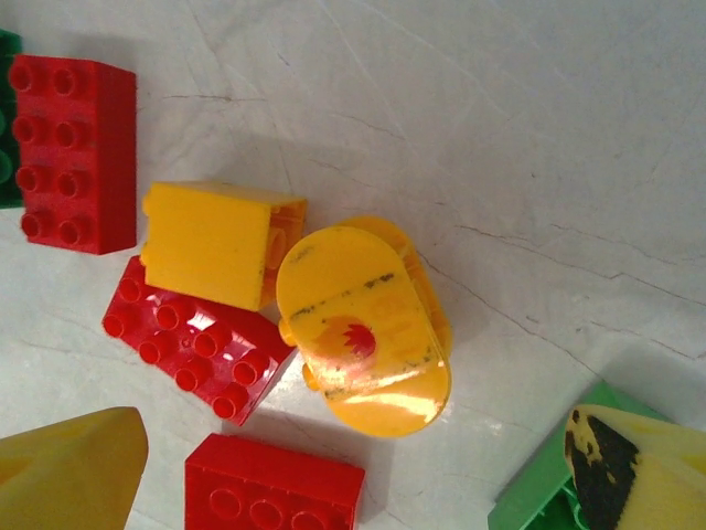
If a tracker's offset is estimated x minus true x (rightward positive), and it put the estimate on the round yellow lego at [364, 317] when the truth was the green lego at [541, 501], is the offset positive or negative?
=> negative
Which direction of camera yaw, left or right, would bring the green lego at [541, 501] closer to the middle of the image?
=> right
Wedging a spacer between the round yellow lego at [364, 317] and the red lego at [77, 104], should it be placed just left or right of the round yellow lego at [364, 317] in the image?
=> left
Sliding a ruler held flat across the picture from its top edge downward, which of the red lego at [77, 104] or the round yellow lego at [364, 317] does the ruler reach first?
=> the red lego
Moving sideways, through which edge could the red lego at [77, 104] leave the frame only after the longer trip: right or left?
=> right
